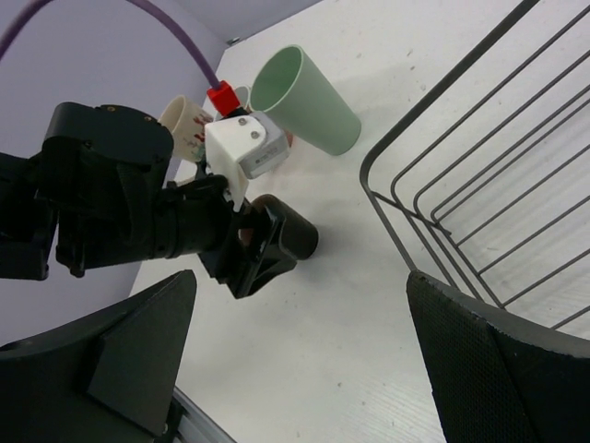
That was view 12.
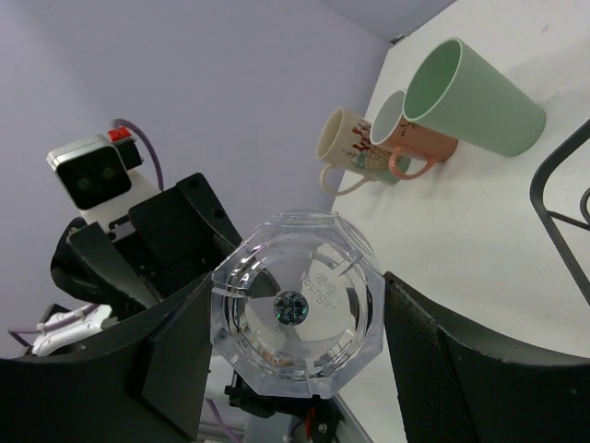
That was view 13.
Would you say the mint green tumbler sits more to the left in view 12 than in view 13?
yes
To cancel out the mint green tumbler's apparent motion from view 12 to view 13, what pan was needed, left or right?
right
